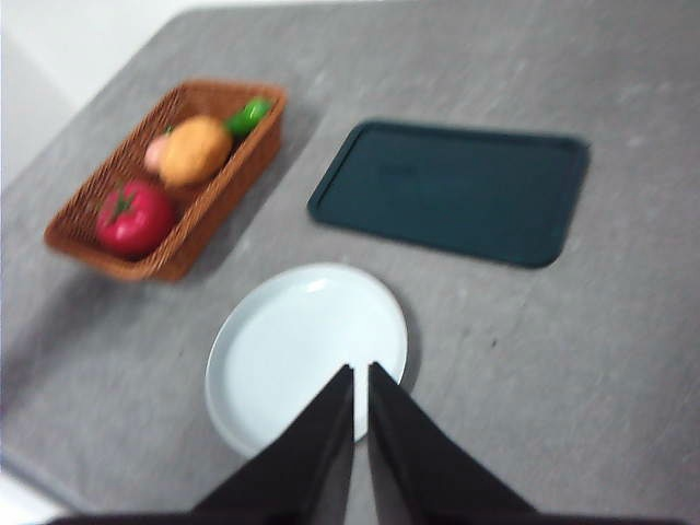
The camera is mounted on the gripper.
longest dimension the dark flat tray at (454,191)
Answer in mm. 269 mm
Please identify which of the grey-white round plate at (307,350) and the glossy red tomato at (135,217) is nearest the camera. the grey-white round plate
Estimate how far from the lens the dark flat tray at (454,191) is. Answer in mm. 506 mm
